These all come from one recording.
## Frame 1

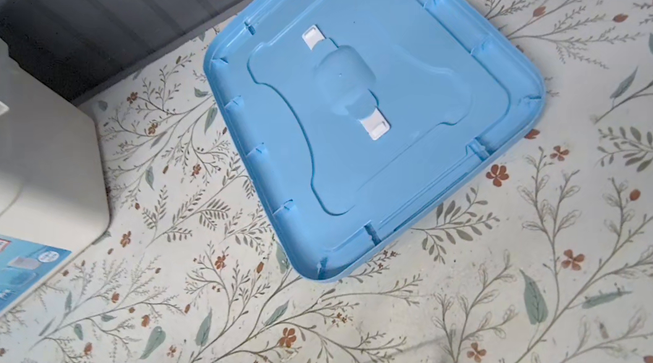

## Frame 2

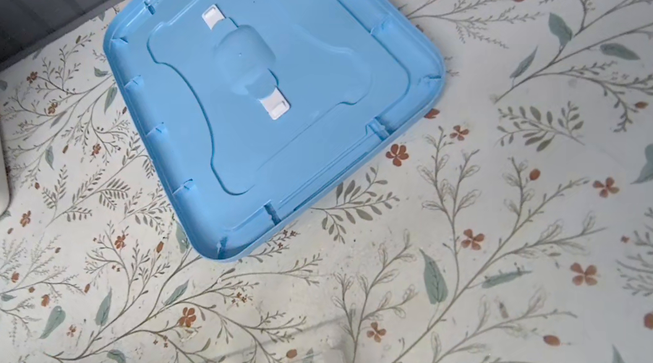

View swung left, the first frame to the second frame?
no
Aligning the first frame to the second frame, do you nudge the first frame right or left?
left
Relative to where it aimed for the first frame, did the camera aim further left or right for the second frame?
right
